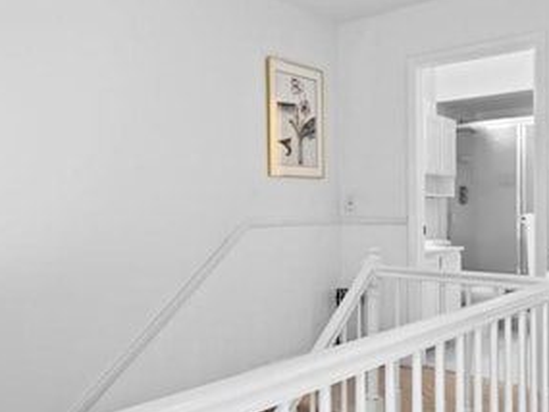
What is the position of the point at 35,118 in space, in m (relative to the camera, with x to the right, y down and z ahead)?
(-1.05, -0.38, 2.67)

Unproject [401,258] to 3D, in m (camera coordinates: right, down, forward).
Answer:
(0.86, 0.36, 4.05)

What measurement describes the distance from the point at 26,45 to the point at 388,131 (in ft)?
7.85

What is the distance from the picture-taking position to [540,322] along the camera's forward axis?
2389 mm

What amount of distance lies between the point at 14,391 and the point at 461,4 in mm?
3292

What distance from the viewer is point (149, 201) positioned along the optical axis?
3116mm

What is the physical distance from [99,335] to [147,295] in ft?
1.08

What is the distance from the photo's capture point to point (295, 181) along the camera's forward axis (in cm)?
403

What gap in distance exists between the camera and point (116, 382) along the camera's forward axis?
2.87 m

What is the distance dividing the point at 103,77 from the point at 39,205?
0.70 meters

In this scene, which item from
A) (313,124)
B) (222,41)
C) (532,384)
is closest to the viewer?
(532,384)

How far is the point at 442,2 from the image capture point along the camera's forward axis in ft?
12.7

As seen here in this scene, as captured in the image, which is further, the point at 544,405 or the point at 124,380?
the point at 124,380

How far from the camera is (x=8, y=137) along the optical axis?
8.48ft

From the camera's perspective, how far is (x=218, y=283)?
344 cm

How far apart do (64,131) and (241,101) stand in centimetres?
121

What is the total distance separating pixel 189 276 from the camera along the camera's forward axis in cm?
330

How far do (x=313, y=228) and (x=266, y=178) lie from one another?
566 millimetres

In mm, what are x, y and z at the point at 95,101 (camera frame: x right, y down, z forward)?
(-853, -500, 2908)

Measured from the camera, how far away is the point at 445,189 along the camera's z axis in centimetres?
590

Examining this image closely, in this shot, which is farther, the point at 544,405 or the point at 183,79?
the point at 183,79

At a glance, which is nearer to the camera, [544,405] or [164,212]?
[544,405]

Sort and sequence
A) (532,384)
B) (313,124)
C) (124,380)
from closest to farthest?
(532,384), (124,380), (313,124)
